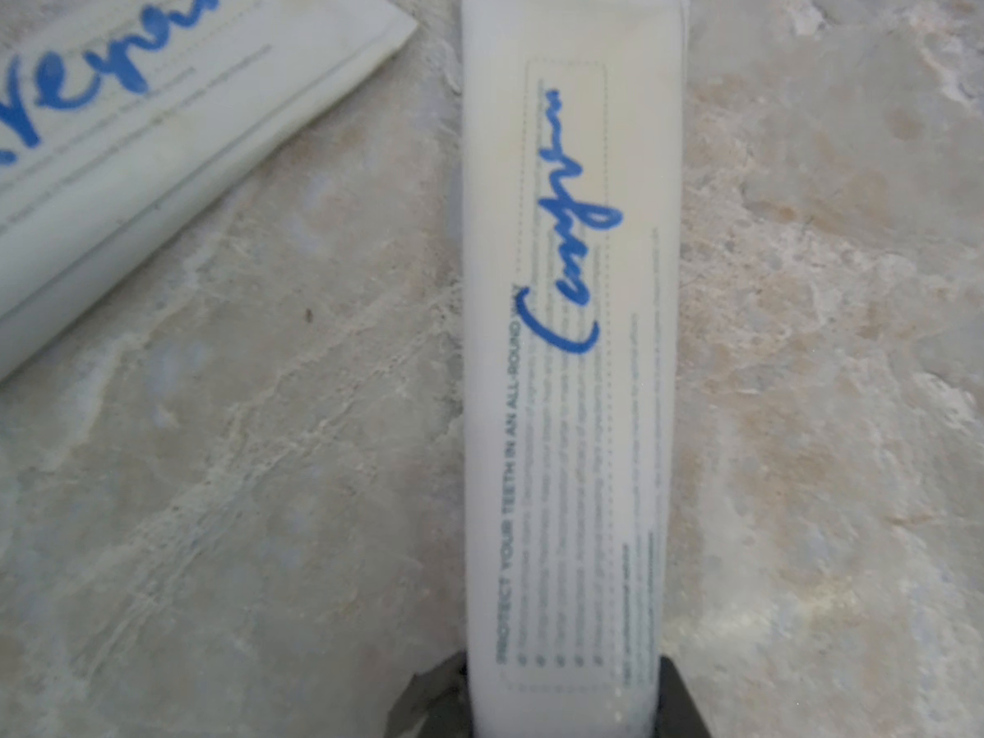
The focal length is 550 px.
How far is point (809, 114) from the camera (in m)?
0.122
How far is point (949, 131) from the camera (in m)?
0.125
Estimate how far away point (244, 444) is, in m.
0.102
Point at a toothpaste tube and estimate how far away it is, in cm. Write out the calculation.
Location: (569, 378)
Edges: (464, 374), (674, 374)
Apparent size = 674 - 464 = 210 px
True size ≈ 3.5 cm
Depth = focal length × true size / apparent size = 550 × 3.5 / 210 = 9.2 cm
